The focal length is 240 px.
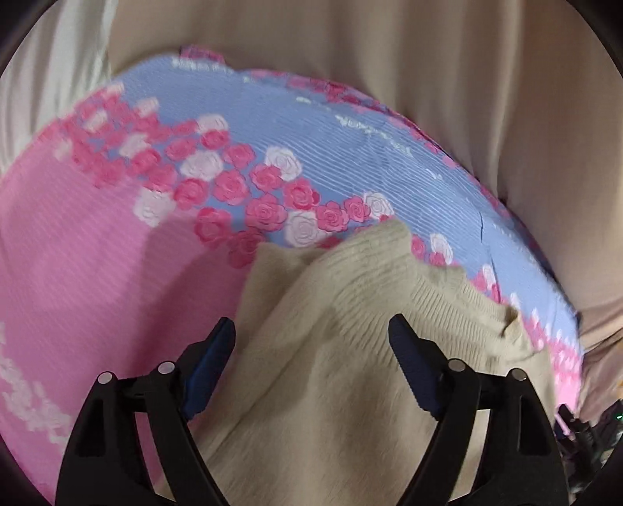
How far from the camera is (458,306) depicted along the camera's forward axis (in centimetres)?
19.7

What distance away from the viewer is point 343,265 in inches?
5.94

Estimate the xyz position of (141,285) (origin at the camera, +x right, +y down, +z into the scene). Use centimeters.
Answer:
(-11.1, 2.1, 12.6)

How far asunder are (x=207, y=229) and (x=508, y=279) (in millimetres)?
402

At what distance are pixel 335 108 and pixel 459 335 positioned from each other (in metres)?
0.350

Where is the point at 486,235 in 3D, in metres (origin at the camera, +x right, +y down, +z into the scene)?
(0.261, -0.028, 0.287)

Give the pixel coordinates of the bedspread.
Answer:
[97, 252]

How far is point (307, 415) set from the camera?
0.118 m

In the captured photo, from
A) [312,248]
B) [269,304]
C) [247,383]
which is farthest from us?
[312,248]

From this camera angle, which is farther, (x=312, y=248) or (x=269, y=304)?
(x=312, y=248)

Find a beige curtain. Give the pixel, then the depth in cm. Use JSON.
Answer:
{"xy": [389, 58], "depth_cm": 26.1}

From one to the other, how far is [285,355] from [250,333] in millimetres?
24

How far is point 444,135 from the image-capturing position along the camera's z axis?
0.343 metres

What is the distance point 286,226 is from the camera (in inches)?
7.22

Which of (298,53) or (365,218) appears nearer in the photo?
(365,218)

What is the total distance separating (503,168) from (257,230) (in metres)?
0.440

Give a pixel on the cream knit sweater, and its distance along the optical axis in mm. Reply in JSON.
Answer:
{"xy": [350, 331], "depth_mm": 147}

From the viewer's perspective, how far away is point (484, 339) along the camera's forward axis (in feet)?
0.642

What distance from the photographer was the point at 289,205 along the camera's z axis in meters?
0.193

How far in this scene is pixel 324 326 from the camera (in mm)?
143
